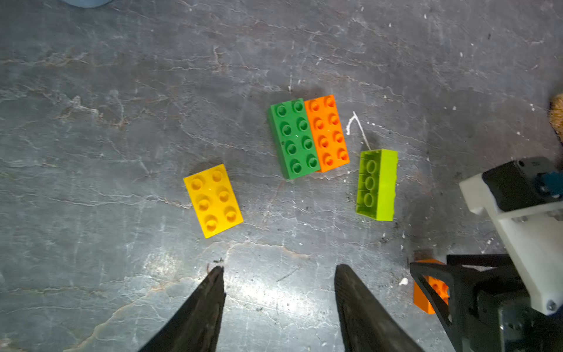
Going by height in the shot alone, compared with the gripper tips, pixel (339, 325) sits lower.
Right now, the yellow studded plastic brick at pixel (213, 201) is 0.086 meters from the gripper tips.
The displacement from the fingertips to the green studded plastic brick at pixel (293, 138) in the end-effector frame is 0.012 meters right, 0.030 meters up and 0.106 meters forward.
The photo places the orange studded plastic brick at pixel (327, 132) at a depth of 0.185 meters.
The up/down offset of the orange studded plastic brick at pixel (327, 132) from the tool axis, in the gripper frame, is 0.032 meters up.
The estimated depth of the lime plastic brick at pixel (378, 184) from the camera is 0.189 meters.
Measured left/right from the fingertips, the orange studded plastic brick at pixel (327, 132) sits 0.044 meters right.
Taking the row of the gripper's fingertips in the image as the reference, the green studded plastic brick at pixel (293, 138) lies above it.
